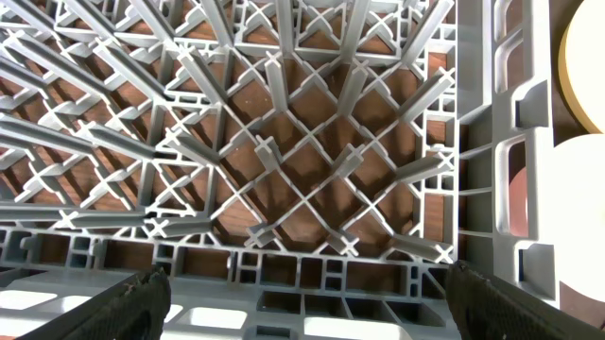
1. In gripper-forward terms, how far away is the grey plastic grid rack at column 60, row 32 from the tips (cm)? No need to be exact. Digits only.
23
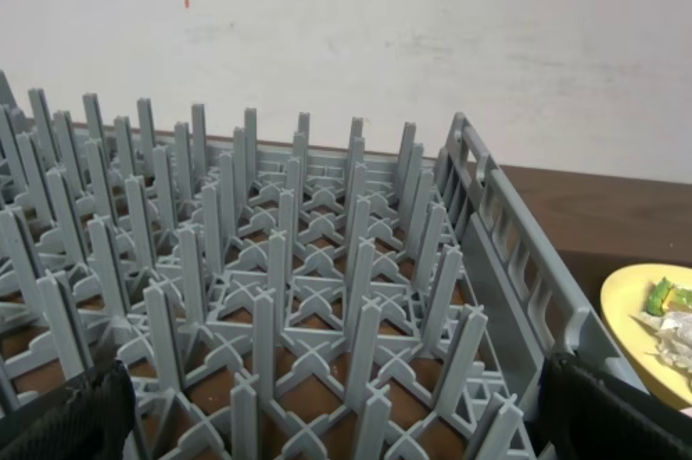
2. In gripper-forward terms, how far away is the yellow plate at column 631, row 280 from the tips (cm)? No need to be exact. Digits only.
26
